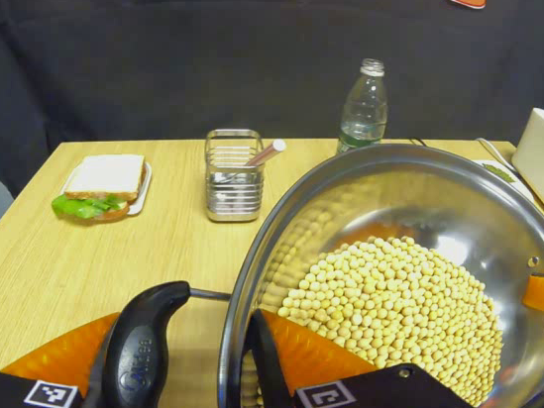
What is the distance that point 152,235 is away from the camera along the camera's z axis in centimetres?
32.4

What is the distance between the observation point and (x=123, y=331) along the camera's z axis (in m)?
0.099

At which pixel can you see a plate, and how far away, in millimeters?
(140, 202), 355 millimeters

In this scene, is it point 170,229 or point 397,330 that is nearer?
point 397,330

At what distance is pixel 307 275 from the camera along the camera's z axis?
19.9 cm

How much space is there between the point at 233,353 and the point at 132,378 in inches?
1.52

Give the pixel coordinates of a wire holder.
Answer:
[232,175]

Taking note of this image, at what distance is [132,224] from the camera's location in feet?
1.087

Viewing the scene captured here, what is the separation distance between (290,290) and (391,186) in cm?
10.3

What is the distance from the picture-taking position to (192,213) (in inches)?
14.18

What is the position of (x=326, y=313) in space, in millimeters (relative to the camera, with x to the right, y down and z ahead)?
(37, 75, 183)

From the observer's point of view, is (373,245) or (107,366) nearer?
(107,366)

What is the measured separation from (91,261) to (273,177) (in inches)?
10.17

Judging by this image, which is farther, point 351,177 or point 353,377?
point 351,177

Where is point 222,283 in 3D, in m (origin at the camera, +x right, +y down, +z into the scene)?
(-0.042, 0.085, 0.285)

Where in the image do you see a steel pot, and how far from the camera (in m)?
[414,200], 0.226 m

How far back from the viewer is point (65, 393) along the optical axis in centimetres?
5.5

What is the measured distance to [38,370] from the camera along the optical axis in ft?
0.217

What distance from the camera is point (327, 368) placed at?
0.097m

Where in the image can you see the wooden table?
(26, 269)

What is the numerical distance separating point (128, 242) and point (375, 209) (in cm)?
24.5
